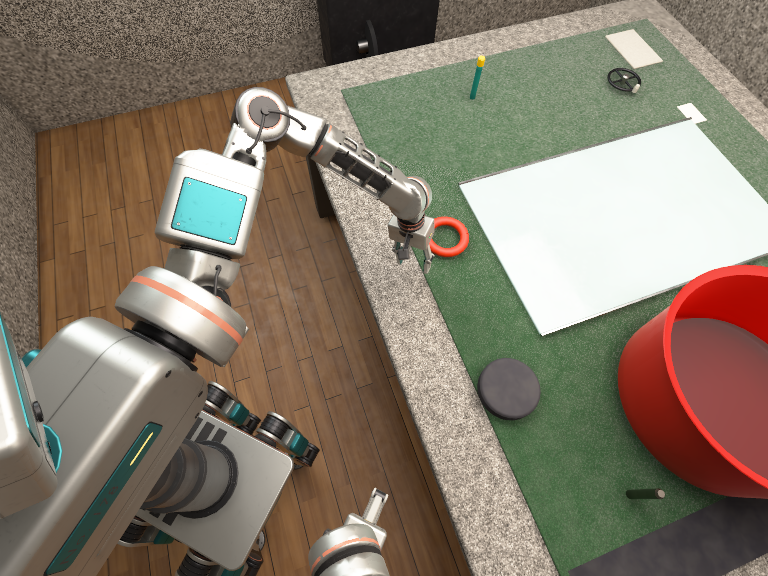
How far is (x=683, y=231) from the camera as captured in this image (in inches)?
50.99

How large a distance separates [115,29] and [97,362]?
7.549 ft

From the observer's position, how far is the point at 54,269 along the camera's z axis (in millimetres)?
2098

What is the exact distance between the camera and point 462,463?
3.344ft

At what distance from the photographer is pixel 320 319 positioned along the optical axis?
200.8cm

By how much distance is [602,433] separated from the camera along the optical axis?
1.05m

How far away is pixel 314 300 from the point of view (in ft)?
6.73

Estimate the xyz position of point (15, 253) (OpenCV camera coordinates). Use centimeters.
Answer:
(-167.0, -15.6, 197.1)

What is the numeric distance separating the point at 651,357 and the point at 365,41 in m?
2.14

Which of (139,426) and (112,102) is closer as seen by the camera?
(139,426)

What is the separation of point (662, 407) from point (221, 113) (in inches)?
102.55

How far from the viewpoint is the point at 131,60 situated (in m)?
2.32

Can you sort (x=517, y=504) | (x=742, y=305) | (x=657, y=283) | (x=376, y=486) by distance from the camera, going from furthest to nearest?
(x=376, y=486), (x=657, y=283), (x=742, y=305), (x=517, y=504)

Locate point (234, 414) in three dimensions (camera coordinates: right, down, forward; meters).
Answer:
(-0.490, 0.414, 1.425)

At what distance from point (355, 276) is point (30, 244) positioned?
1580 millimetres

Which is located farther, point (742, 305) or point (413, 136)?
point (413, 136)

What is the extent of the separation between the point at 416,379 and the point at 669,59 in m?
1.59

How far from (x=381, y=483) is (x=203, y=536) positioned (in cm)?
74.4

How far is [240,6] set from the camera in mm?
2279

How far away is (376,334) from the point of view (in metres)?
1.98

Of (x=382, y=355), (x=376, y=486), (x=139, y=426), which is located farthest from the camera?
(x=382, y=355)

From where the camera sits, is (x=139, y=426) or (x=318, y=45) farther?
(x=318, y=45)

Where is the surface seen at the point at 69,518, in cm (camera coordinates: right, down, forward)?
(-40.2, 29.4, 55.5)
